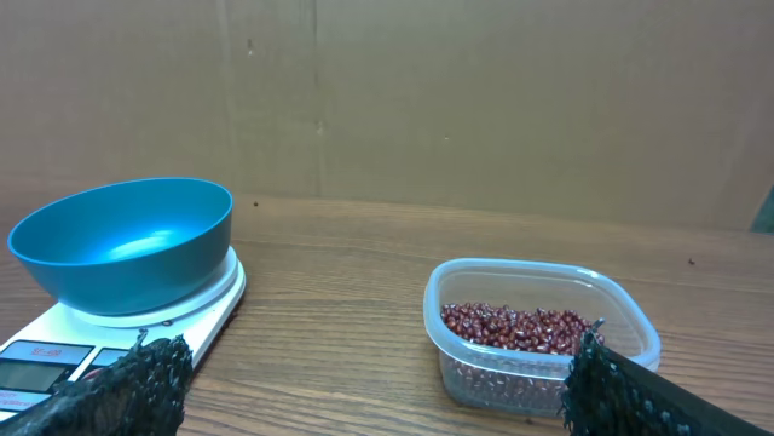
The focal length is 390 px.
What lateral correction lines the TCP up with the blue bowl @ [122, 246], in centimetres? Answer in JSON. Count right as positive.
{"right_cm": -26.7}
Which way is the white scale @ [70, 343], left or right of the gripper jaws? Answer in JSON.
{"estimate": "left"}
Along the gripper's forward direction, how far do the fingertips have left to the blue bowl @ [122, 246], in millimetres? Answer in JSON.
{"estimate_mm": 273}
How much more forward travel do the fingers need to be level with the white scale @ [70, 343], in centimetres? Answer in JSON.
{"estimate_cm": 16.6}
